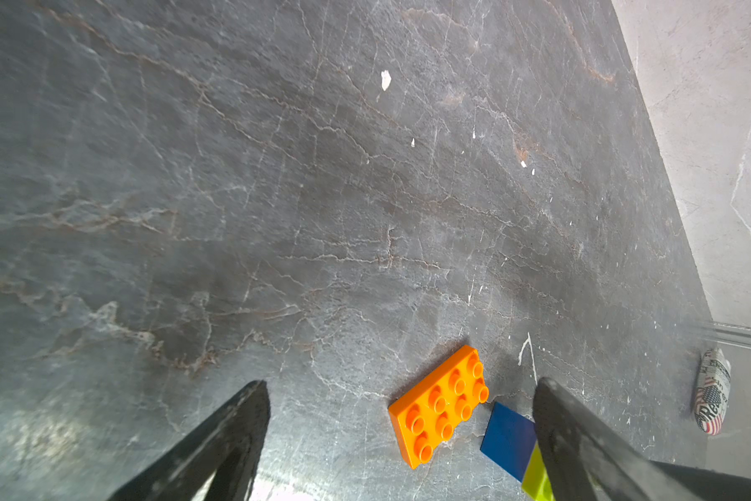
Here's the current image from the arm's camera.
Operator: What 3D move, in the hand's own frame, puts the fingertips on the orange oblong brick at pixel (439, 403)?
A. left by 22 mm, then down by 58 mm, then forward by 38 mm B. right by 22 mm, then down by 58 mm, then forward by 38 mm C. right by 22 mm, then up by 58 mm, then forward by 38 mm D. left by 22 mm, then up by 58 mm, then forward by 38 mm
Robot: B
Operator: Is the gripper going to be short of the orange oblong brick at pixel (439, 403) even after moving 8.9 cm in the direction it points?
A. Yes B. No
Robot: B
